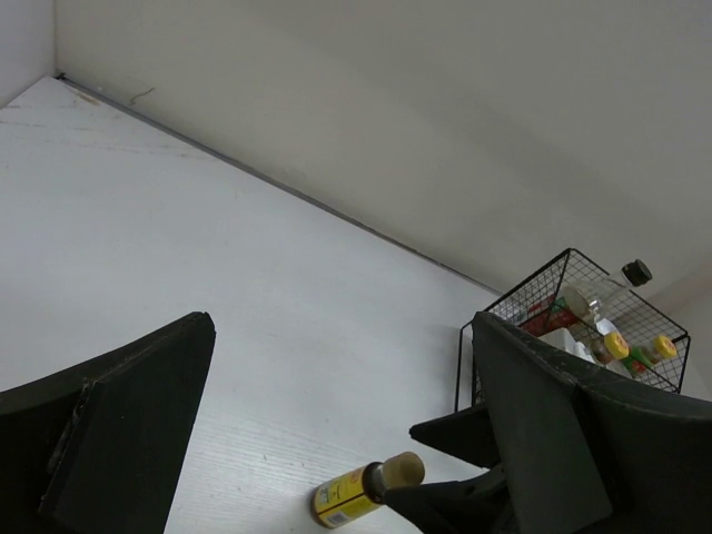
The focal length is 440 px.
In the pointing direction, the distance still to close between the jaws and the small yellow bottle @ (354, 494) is 9 millimetres.
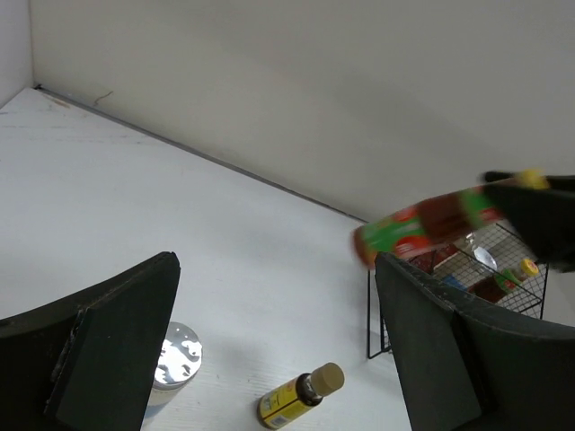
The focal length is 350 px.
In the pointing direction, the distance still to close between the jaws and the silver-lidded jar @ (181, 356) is 17 millimetres.
